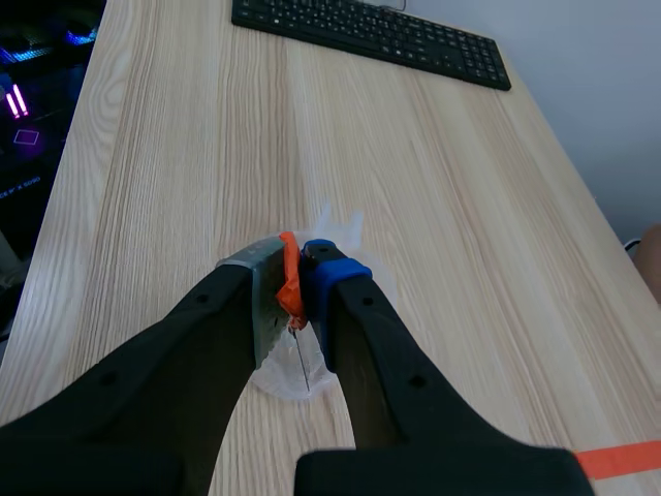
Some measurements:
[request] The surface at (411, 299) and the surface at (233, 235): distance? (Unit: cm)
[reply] 16.1
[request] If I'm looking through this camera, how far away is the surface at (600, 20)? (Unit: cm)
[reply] 61.4
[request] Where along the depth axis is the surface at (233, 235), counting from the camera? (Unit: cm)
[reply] 33.4
